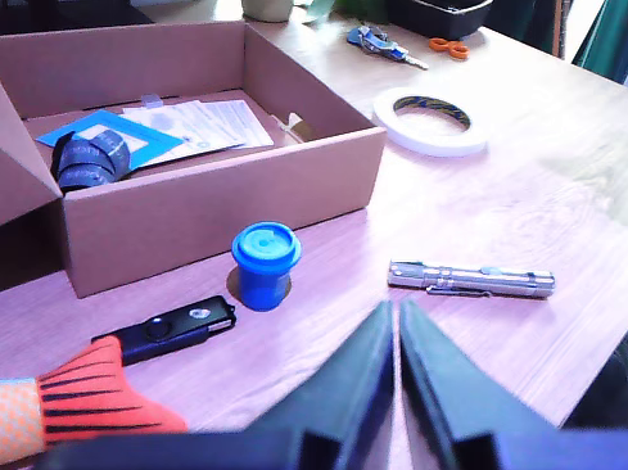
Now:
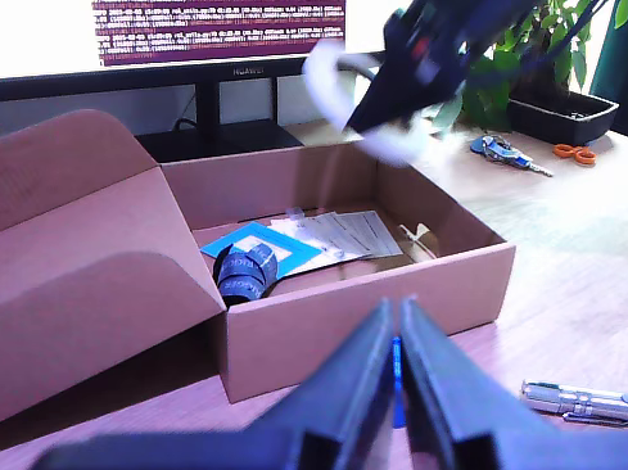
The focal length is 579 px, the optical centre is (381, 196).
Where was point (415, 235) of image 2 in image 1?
[287, 125]
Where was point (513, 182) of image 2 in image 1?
[388, 75]
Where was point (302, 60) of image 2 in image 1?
out of view
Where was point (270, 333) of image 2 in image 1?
[119, 221]
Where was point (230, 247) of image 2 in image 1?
[71, 134]
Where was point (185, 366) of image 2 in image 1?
[23, 263]
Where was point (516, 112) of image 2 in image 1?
[394, 2]
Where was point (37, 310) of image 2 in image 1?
out of view
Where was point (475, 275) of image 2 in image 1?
[345, 160]
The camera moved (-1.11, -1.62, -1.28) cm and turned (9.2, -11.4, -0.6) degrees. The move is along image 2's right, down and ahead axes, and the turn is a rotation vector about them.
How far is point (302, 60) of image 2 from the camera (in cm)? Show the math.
In image 1: out of view, so can't triangulate
Depth by eye ≈ 59.1 cm
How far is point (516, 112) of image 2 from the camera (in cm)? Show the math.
In image 1: (394, 2)
Lens distortion: small
With the camera's turn undone = (394, 2) rotated by (-9.2, 11.4, 0.6) degrees = (510, 99)
Parallax in y = 99 - 112 = -13 px
Pixels from centre = 99 - 196 = -97 px
Depth = (focal length × move down - pixels from centre × move ahead) / parallax = (579 × (-1.62) - (-97) × (-1.28)) / (-13) = (-937.98 - 124.16) / (-13) = -1062.14 / (-13) = 81.7 cm
